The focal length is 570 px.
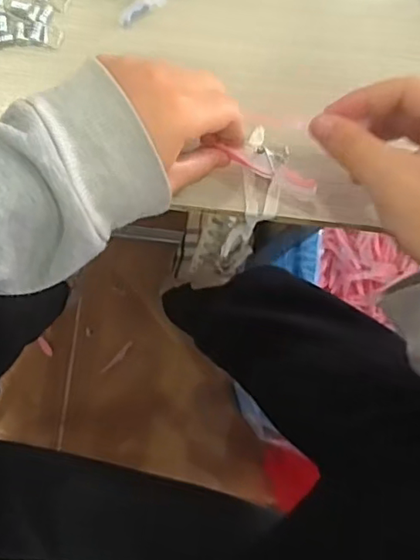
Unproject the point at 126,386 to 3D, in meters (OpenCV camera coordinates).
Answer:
(-0.174, 0.200, 1.121)

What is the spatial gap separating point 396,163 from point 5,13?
29.1cm

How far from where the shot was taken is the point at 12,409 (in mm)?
1072

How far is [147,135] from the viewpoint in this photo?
0.300 m

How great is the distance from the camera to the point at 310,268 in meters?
0.778

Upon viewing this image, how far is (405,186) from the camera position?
1.058 feet

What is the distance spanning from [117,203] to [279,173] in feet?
0.395

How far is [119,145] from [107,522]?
17.09 inches

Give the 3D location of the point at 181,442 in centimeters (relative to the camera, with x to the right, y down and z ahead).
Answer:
(-6.8, 30.1, 112.5)

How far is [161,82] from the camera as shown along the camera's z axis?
1.002 feet

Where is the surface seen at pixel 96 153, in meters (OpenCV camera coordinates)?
(-0.063, -0.070, 0.296)

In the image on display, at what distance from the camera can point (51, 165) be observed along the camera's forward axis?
0.925 ft

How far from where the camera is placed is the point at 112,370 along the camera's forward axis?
44.05 inches

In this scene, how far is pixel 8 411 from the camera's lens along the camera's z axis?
1.070 metres

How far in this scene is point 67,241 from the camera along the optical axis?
31.4 cm
